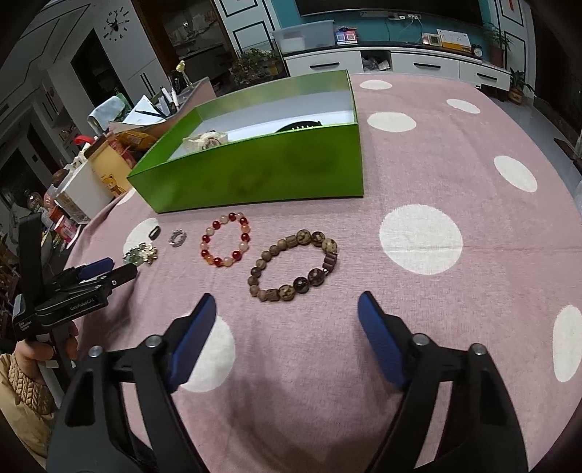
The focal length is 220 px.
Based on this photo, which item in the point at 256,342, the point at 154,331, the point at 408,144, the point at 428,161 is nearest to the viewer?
the point at 256,342

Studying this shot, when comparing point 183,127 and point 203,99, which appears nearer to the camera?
point 183,127

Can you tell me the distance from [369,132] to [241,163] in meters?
0.181

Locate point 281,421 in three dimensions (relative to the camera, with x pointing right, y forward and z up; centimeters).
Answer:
(-0.4, 10.5, -11.6)

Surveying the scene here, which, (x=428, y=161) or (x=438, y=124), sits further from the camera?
(x=438, y=124)

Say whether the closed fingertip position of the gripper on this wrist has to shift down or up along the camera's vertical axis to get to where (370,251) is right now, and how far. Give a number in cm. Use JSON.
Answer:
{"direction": "up", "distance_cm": 2.5}

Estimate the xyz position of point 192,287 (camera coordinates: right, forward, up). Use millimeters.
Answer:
(-86, 187, -47)

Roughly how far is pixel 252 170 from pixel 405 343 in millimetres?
175

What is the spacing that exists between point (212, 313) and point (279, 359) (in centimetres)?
6.0

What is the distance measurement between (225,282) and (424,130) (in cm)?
30.6

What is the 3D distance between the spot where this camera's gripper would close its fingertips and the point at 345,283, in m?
0.046

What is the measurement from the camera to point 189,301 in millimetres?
179

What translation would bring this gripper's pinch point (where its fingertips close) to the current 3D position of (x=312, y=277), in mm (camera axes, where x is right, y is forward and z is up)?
(16, 25, 8)

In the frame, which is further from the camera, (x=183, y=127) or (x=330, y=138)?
(x=183, y=127)

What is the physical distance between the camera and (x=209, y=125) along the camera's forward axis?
36.8cm

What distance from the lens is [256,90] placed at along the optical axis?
0.990ft

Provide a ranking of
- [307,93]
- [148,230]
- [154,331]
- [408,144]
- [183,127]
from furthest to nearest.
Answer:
1. [183,127]
2. [307,93]
3. [148,230]
4. [408,144]
5. [154,331]

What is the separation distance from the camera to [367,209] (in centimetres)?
18.6

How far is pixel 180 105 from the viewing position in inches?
17.26

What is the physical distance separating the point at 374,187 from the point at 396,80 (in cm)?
39.1

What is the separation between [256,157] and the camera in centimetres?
17.9

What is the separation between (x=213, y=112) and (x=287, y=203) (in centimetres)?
26.6

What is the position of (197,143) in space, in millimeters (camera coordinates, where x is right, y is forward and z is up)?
(-133, 291, 137)

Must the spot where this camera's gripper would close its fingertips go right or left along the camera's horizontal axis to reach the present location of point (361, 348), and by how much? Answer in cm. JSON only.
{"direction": "right", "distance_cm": 4.5}

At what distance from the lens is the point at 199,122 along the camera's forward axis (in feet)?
1.162

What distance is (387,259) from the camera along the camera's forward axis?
153 mm

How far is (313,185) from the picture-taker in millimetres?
195
